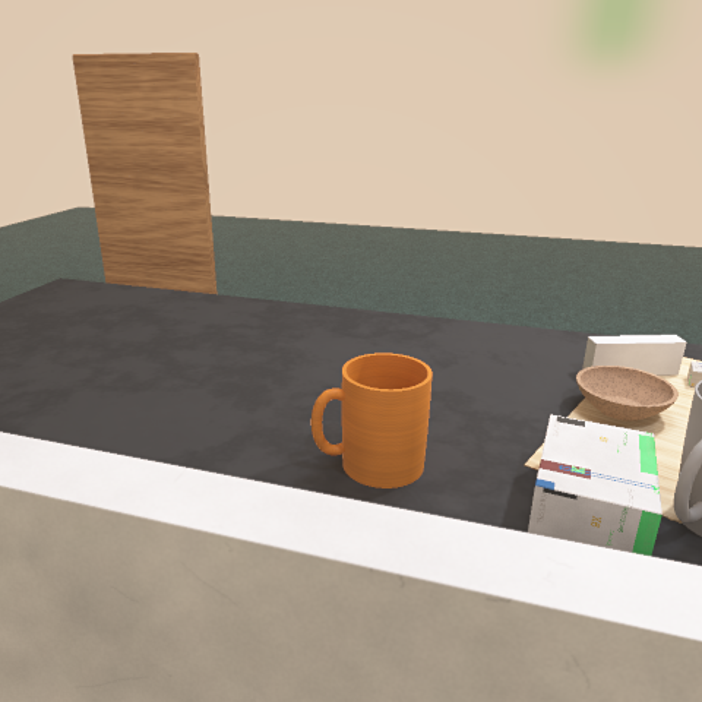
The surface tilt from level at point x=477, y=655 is 90 deg.
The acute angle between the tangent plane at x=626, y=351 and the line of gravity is 0 deg.
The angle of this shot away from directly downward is 67 deg.
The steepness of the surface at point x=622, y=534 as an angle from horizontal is 90 deg.
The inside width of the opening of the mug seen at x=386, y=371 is 7 cm.
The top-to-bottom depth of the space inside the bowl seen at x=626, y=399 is 3 cm.
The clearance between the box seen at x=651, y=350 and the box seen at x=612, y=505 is 22 cm.
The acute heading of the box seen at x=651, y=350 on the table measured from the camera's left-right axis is 5 deg.
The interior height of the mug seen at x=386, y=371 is 9 cm.
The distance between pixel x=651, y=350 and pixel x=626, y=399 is 10 cm.
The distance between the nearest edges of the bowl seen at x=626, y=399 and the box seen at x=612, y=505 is 9 cm.
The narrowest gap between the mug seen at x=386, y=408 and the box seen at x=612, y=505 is 10 cm.
